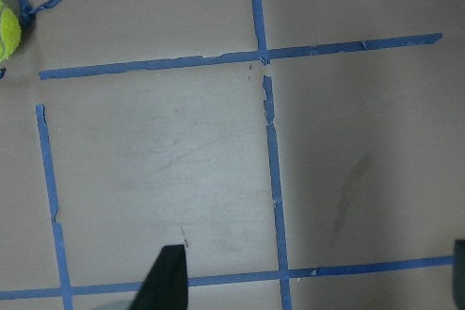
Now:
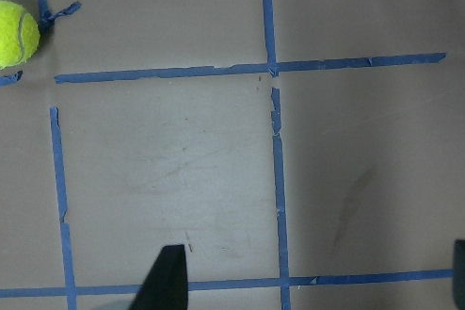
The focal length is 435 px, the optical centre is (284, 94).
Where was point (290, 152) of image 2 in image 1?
[284, 141]
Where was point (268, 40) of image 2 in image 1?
[258, 27]
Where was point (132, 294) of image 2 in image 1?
[130, 293]
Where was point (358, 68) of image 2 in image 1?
[351, 52]
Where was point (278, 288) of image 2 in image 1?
[277, 281]
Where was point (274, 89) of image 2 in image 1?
[266, 78]
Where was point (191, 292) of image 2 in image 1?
[190, 288]
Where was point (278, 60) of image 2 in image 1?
[268, 47]
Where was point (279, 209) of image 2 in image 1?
[275, 201]
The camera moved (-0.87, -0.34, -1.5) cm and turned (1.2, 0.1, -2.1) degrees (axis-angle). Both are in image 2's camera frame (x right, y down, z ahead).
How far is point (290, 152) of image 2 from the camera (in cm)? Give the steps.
Same point in image 1: (284, 141)
Lens distortion: small
With the camera's turn undone = (284, 141) rotated by (-1.2, -0.1, 2.1) degrees = (281, 150)
Parallax in x = 281 - 290 = -9 px, too small to triangulate
Depth by eye ~ 47.9 cm
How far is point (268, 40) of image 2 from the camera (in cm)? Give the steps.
Same point in image 1: (258, 27)
Lens distortion: small
With the camera's turn undone = (258, 27) rotated by (-1.2, -0.1, 2.1) degrees = (260, 35)
Parallax in x = 260 - 268 = -8 px, too small to triangulate
Depth by eye ~ 46.8 cm
